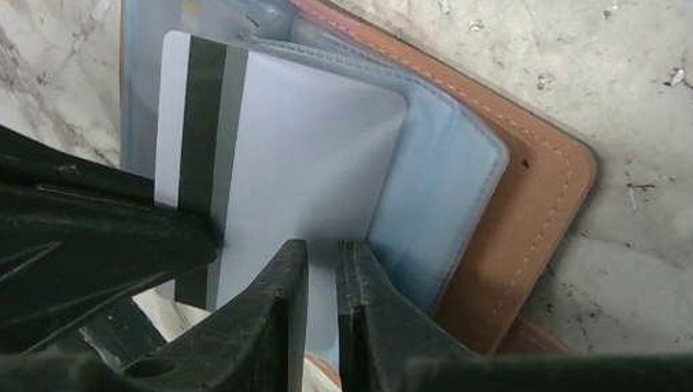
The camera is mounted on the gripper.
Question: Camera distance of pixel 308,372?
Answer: 0.193 metres

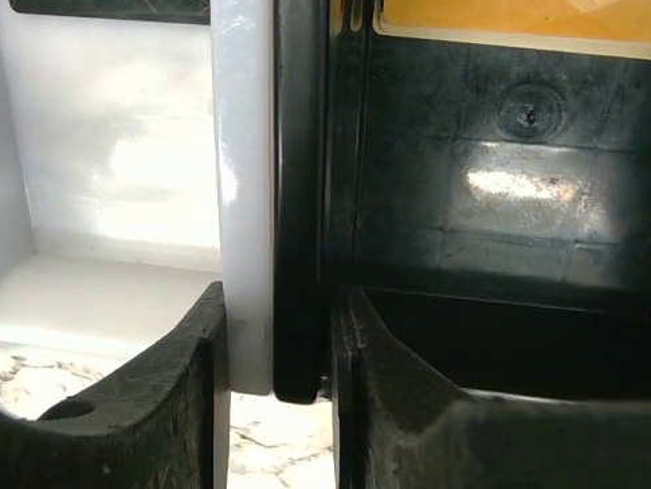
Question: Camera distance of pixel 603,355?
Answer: 0.181 metres

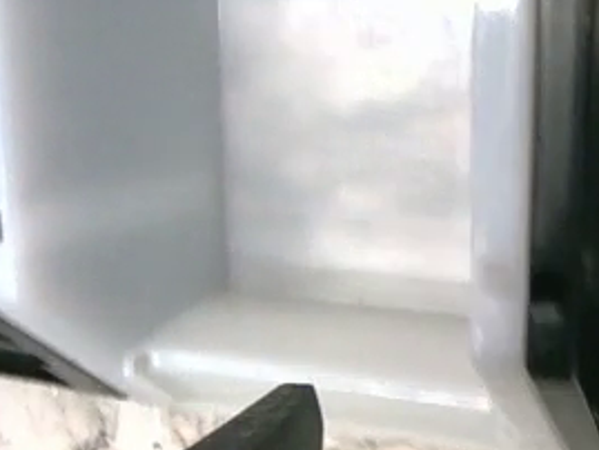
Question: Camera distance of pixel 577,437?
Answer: 0.191 metres

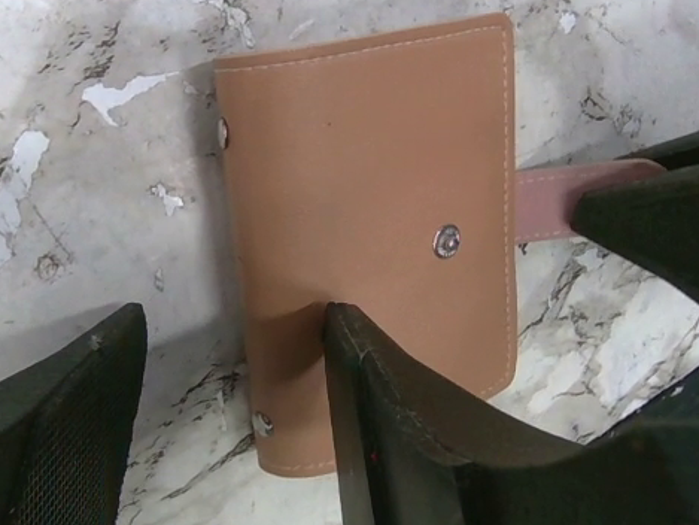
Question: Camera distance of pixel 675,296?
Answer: 0.257 metres

